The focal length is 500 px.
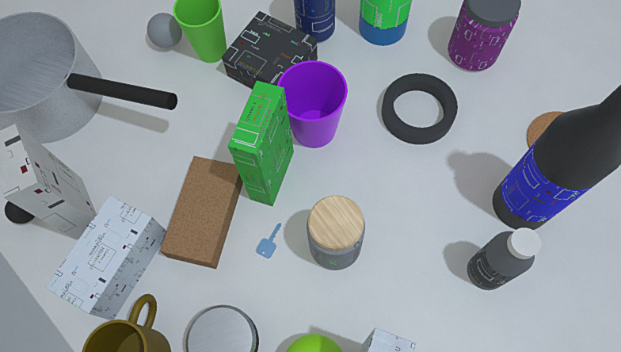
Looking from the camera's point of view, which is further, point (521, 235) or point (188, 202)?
point (188, 202)

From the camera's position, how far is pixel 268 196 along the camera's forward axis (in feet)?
2.146

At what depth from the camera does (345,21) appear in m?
0.811

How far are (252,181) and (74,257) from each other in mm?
233

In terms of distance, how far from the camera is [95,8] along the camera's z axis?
84.2 centimetres

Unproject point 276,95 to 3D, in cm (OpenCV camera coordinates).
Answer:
(-3.9, -9.1, 56.2)

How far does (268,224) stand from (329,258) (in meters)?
0.123

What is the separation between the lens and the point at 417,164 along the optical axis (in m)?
0.708

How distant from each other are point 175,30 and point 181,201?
0.928 feet

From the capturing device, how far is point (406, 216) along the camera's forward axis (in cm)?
67.9

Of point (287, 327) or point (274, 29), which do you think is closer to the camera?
point (287, 327)

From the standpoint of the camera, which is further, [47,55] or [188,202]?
[47,55]

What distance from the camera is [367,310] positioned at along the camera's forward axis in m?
0.632

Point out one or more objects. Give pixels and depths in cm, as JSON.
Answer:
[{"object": "box", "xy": [40, 181], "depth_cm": 54.3}, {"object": "can", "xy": [222, 338], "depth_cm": 59.1}, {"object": "cup", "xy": [314, 101], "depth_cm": 72.6}]

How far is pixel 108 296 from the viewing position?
1.966ft

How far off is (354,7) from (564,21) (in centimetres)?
33.2

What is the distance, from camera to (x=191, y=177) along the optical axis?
2.211 feet

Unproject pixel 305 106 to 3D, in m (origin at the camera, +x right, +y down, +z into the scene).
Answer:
(-0.008, -0.102, 0.733)
